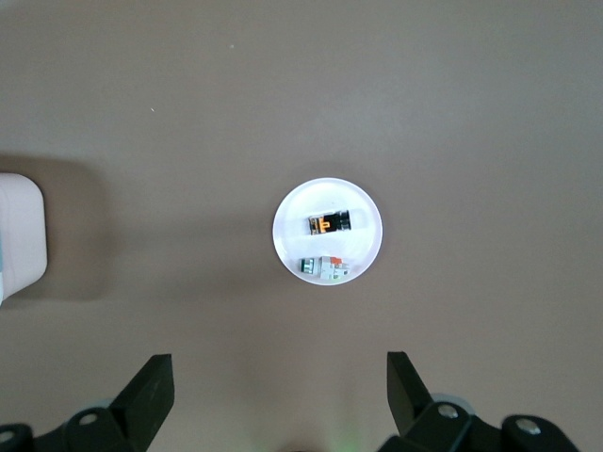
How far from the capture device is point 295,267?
2.073 ft

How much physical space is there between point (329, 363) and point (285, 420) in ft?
0.482

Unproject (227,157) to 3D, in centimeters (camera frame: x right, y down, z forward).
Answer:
(-12.8, -11.8, 61.5)

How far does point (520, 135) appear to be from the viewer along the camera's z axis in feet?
1.952

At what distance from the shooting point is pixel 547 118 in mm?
589

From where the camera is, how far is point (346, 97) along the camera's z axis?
59.2 cm

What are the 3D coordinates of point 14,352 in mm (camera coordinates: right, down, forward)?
(-550, 238, 688)

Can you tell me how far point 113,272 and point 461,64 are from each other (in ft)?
2.268

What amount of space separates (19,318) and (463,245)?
82.2 centimetres

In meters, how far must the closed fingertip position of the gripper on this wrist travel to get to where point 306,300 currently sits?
0.497

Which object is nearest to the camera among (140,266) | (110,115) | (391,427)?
(110,115)

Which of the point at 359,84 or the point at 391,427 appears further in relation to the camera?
the point at 391,427

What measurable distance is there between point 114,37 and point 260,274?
1.507 feet

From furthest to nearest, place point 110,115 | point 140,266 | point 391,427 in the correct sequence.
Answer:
point 391,427, point 140,266, point 110,115

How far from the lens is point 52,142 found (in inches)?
24.31

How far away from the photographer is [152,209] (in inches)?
24.95

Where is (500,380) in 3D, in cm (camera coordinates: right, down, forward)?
(36.8, 28.6, 67.3)

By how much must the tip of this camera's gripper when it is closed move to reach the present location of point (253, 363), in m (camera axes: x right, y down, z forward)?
(-0.082, 0.193, 0.515)

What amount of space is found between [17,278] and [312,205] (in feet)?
1.577

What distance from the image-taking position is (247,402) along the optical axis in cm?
69.4

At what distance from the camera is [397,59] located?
0.580m

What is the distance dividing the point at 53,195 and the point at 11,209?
0.096 m

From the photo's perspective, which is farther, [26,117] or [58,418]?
[58,418]

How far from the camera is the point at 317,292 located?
2.140 feet

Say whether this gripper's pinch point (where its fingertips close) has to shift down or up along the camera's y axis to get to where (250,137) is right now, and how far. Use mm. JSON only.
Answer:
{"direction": "up", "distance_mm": 211}

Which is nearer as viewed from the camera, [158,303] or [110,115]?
[110,115]

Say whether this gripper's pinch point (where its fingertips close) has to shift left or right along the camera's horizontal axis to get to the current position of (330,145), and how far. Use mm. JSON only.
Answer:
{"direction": "right", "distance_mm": 55}
